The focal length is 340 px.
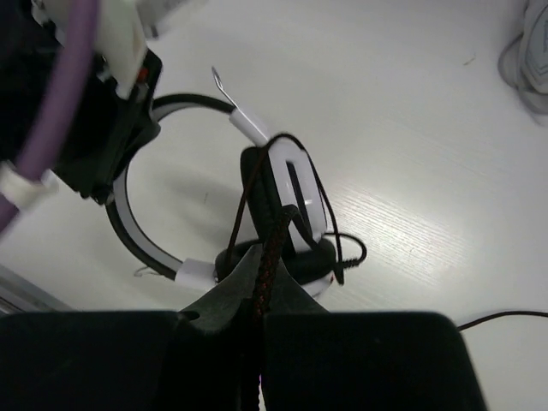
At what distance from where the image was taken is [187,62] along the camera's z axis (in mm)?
453

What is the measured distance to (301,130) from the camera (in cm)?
42.7

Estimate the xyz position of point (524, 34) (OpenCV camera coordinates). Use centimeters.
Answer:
(31.5, -21.9, 42.4)

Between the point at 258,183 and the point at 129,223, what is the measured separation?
0.352 feet

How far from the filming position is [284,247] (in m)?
0.250

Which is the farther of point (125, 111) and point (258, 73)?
point (258, 73)

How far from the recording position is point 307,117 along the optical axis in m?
0.431

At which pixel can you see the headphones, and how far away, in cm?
[287,193], 24.7 cm

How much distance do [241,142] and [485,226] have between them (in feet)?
1.009

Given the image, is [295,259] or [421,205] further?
[421,205]

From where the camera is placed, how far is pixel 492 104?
43.0 centimetres

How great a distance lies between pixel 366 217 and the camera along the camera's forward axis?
1.309 ft

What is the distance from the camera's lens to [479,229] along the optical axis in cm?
39.2

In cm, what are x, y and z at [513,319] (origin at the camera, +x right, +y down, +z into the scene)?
(26.1, 12.3, 36.8)

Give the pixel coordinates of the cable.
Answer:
(270, 258)

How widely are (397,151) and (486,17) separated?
24.2 centimetres

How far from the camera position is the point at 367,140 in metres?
0.422

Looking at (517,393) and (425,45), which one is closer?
(517,393)

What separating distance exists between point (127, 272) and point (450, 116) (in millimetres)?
440
